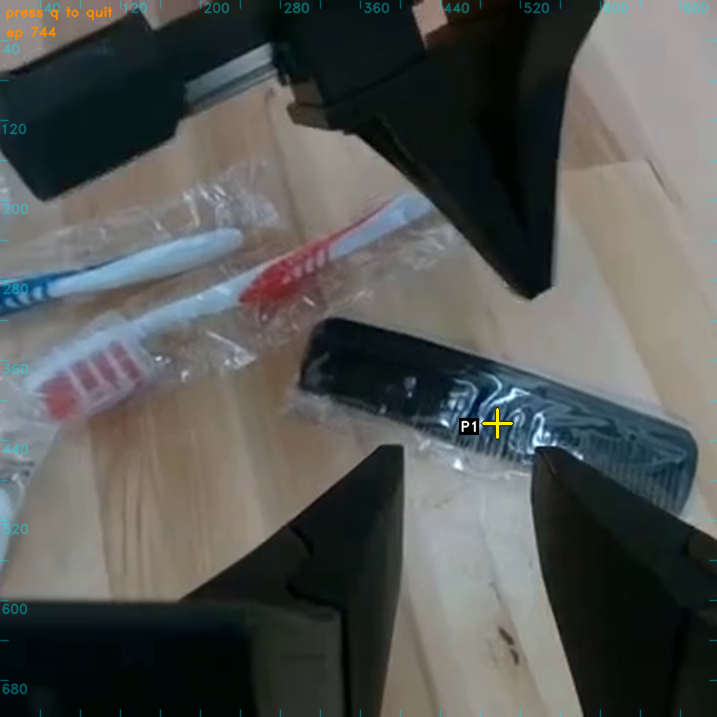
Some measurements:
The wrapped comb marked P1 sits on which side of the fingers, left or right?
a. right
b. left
a
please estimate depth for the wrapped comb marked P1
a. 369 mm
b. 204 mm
b
